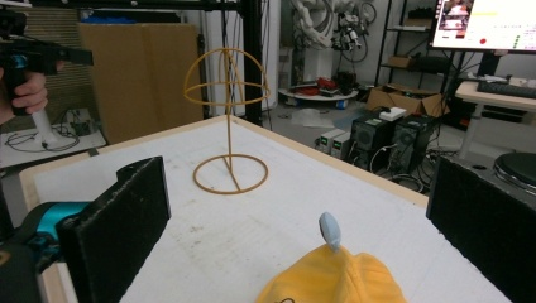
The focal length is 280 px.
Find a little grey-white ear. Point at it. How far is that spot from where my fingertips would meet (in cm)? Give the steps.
Where the fingertips would meet: pixel (290, 167), depth ≈ 11.2 cm
Little grey-white ear: pixel (330, 230), depth ≈ 25.4 cm
Ahead = object depth − fingertip depth = 25.4 − 11.2 = 14.2 cm
Right of the fingertips ≈ 4.9 cm
Down from the fingertips ≈ 6.7 cm
Straight-line distance = √(ahead² + right² + down²) = √(14.2² + 4.9² + 6.7²) = 16.4 cm
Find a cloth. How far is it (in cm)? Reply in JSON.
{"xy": [359, 287], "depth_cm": 20.3}
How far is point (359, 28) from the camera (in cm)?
292.3
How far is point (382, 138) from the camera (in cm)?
172.1
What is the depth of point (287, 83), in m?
3.240
